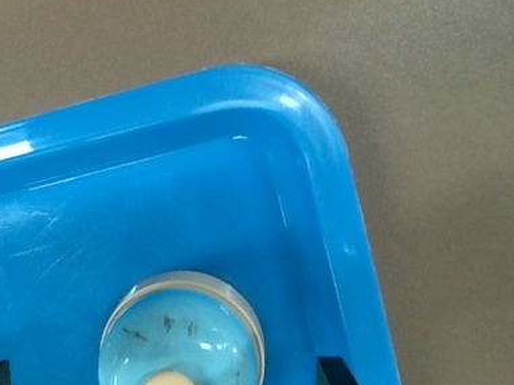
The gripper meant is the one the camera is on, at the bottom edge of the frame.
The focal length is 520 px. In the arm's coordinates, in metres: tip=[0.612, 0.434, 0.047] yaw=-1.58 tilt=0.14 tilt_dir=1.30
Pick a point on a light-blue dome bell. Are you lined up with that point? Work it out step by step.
Light-blue dome bell: at (181, 358)
Where the gripper would land: (168, 357)
Gap right in the picture ≈ 0.004 m
Gap up in the picture ≈ -0.001 m
Picture right, in the arm's axes = (cos(yaw), sin(yaw)) = (cos(-1.58), sin(-1.58)) = (-0.009, -1.000)
Picture up, in the arm's axes = (-sin(yaw), cos(yaw)) = (1.000, -0.009)
Move = gap right × picture right + gap up × picture up = 0.004 × (-0.009, -1.000) + (-0.001) × (1.000, -0.009) = (-0.001, -0.004) m
Target = tip + move = (0.612, 0.434) + (-0.001, -0.004) = (0.611, 0.430) m
Distance to move = √((-0.001)² + (-0.004)²) = 0.004 m
Lined up (within 0.02 m)? 0.004 < 0.02, so yes
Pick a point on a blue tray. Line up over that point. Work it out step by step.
Blue tray: at (34, 230)
Where the gripper would land: (168, 357)
Gap right in the picture ≈ -0.062 m
Gap up in the picture ≈ 0.035 m
Picture right, in the arm's axes = (cos(yaw), sin(yaw)) = (cos(-1.58), sin(-1.58)) = (-0.009, -1.000)
Picture up, in the arm's axes = (-sin(yaw), cos(yaw)) = (1.000, -0.009)
Move = gap right × picture right + gap up × picture up = -0.062 × (-0.009, -1.000) + 0.035 × (1.000, -0.009) = (0.036, 0.062) m
Target = tip + move = (0.612, 0.434) + (0.036, 0.062) = (0.648, 0.496) m
Distance to move = √(0.036² + 0.062²) = 0.072 m
Lined up before moving (within 0.02 m)? 0.072 ≥ 0.02, so no
